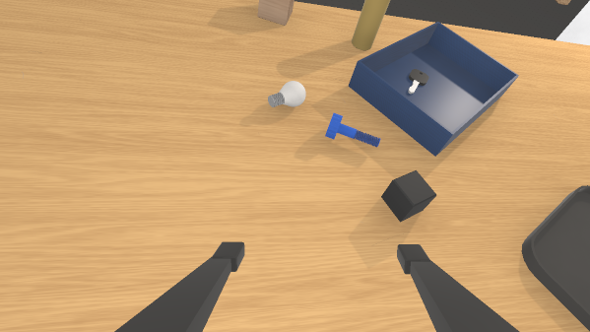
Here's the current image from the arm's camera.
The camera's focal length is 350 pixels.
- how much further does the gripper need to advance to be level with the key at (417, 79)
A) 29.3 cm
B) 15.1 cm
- A)
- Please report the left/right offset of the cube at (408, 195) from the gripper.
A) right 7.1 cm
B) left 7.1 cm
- A)
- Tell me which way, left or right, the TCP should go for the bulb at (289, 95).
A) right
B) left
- B)
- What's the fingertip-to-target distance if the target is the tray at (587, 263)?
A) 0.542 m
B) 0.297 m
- B)
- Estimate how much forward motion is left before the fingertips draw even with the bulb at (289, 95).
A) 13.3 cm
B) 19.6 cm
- B)
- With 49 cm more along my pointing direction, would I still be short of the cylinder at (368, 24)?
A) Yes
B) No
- B)
